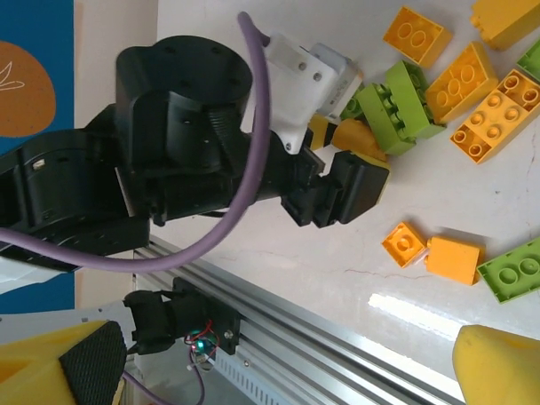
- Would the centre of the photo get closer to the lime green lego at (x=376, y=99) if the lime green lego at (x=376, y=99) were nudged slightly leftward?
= yes
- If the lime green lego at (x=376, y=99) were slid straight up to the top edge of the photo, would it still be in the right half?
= yes
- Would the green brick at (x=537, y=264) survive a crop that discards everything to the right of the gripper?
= no
